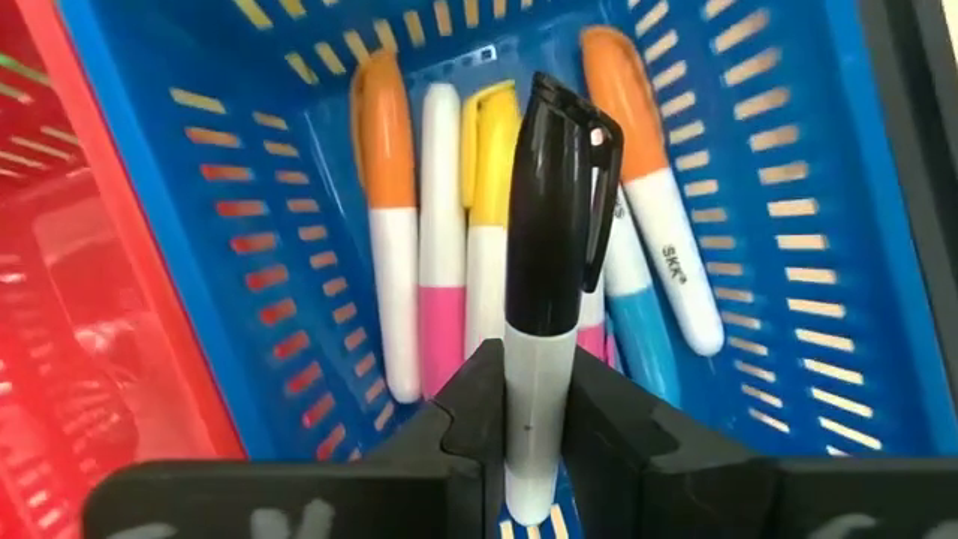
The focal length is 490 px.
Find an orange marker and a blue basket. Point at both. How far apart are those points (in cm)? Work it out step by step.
Orange marker: at (377, 99), depth ≈ 11.8 cm
Blue basket: at (819, 384), depth ≈ 10.5 cm
Offset in the image plane ≈ 11.9 cm
Depth offset = 11.8 - 10.5 = 1.3 cm
Distance = √(offset in the image plane² + depth offset²) = √(11.9² + 1.3²) = 12.0 cm
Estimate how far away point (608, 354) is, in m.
0.126
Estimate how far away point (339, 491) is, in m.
0.036
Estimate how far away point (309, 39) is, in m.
0.104
